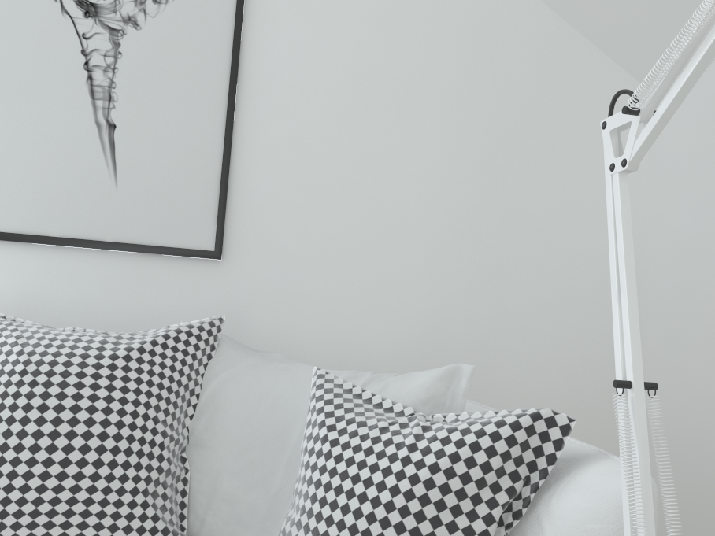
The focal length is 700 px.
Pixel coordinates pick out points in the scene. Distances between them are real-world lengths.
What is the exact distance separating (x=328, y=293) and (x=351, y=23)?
715mm

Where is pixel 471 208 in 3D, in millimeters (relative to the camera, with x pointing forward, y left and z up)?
(1876, -304, 158)

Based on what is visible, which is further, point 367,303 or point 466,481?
point 367,303

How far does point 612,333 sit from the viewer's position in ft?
6.34

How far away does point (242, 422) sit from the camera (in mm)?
1252

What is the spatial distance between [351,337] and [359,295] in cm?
11

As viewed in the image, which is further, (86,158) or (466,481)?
(86,158)

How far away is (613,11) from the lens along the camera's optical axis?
181 cm

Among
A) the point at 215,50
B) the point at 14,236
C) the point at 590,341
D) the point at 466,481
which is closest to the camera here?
the point at 466,481

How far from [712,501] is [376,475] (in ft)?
3.45

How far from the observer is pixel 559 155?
193cm

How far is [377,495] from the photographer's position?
0.93 m

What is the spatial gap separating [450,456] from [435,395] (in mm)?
267

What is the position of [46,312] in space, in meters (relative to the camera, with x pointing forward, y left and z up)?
(1.66, 0.74, -0.11)

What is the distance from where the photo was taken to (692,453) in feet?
5.53

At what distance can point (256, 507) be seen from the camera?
1191mm

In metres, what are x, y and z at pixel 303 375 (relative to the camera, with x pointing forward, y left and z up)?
(1.32, 0.10, -0.20)

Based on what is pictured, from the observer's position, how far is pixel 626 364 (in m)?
0.53

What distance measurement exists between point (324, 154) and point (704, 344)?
3.40 ft

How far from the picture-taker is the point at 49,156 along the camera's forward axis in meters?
1.67

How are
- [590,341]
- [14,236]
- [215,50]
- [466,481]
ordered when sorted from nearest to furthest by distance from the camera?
[466,481]
[14,236]
[215,50]
[590,341]

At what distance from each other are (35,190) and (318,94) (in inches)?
29.1

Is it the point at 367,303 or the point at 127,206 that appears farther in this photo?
the point at 367,303
